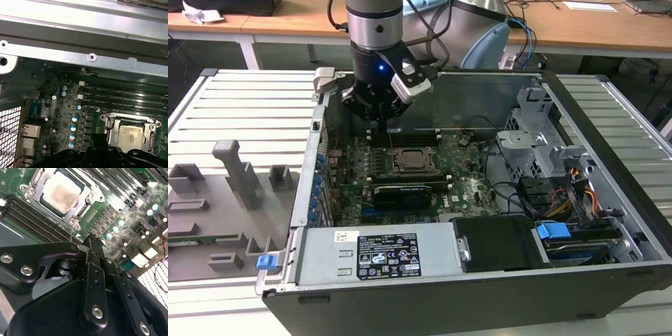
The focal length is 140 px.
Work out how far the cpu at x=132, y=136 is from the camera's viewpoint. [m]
0.216 meters
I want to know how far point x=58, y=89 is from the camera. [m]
0.227 meters
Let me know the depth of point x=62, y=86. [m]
0.219 meters
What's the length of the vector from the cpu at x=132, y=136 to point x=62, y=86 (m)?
0.135 meters
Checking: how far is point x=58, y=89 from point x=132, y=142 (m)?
0.146 meters
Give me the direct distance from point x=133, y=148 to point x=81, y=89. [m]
0.126 meters
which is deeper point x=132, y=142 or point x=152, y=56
point x=132, y=142
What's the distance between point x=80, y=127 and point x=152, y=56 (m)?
0.177 meters
